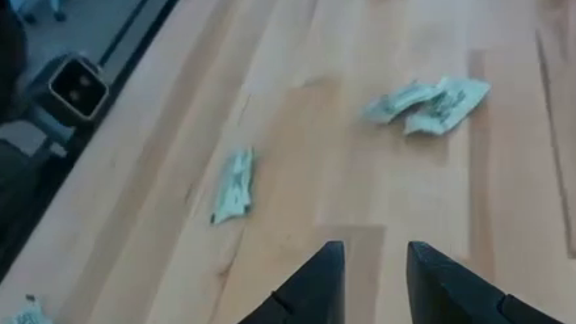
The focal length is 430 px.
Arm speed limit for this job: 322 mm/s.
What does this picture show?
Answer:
Several small pale green packets lie on a light wooden surface, with dark gripper fingers at the bottom edge.
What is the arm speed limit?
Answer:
322 mm/s
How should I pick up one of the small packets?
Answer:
Pinch it gently across its narrow middle so the wrapper doesn't tear.
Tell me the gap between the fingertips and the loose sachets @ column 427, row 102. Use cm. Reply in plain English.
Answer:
Straight-line range from the fingertips to the loose sachets @ column 427, row 102: 17.9 cm.
